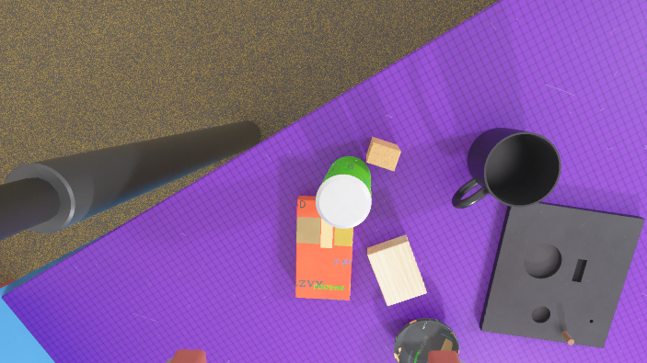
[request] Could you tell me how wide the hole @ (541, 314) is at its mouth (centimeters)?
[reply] Approx. 2.4cm
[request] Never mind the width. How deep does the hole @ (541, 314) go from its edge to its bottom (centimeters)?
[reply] Approx. 0.8cm
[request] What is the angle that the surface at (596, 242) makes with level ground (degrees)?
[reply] Approx. 0°
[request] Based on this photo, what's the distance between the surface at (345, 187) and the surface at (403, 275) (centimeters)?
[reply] Approx. 18.4cm
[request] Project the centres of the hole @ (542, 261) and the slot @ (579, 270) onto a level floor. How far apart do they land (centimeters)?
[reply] Approx. 4.9cm
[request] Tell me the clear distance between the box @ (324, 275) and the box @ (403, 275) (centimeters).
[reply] Approx. 1.9cm
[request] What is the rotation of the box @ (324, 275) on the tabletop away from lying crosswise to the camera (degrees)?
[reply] Approx. 88°
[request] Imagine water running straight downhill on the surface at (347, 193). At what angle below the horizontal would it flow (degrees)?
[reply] Approx. 0°
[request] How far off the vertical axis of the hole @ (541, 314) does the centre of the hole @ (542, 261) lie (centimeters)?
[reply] Approx. 7.5cm
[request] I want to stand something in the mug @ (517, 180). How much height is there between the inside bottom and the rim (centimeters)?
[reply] Approx. 7.7cm
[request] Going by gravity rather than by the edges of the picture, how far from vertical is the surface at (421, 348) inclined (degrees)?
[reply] Approx. 90°
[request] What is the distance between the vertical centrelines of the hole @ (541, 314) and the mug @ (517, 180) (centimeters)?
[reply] Approx. 21.4cm
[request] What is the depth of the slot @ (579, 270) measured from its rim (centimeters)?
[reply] Approx. 0.8cm
